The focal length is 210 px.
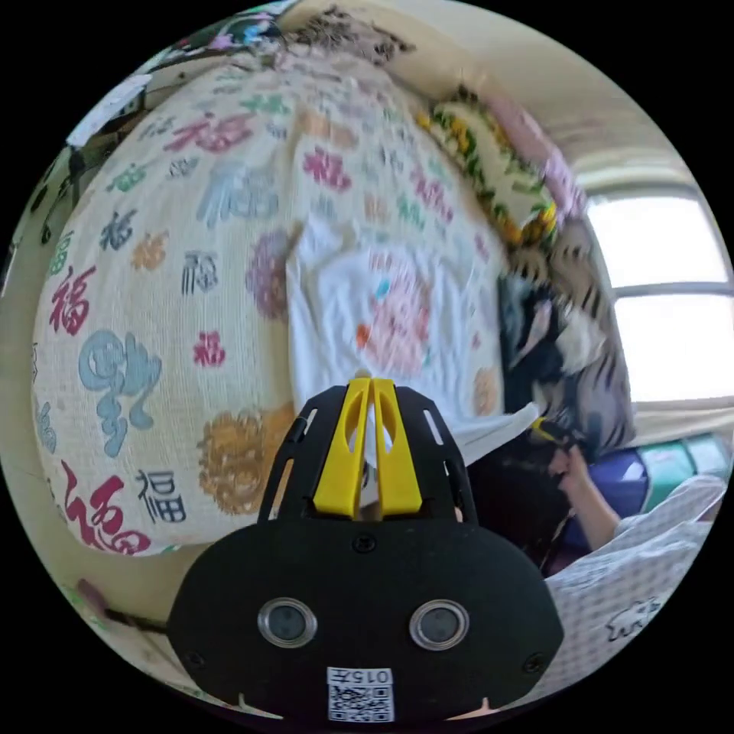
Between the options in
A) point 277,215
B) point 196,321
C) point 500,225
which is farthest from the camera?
point 500,225

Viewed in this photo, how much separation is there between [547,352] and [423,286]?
0.681 meters

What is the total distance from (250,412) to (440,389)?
0.413 meters

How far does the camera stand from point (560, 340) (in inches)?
27.58

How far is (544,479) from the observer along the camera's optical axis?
2.174 feet

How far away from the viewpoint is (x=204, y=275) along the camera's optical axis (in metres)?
0.230

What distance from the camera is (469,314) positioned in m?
0.604

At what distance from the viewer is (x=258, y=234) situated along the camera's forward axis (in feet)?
0.891

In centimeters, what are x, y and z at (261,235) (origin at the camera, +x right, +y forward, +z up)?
(-17.5, 27.4, 22.3)

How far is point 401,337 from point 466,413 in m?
0.328

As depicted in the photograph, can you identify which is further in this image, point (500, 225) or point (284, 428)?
point (500, 225)

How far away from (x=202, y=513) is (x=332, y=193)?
0.618 m

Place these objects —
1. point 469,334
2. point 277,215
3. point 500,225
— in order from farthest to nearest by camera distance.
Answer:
point 500,225
point 469,334
point 277,215

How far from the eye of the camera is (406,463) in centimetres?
7.3

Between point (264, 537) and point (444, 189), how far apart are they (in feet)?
3.223

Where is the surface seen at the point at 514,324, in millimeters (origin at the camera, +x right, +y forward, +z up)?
(609, 775, 213)

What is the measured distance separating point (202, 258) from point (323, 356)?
0.246 metres

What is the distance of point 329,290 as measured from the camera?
1.094ft

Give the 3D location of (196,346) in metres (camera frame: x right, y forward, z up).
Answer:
(-0.235, 0.231, 0.038)

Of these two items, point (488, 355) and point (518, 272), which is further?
point (518, 272)

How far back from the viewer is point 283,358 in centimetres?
30.8

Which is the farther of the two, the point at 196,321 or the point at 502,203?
the point at 502,203

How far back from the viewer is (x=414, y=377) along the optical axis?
0.454m
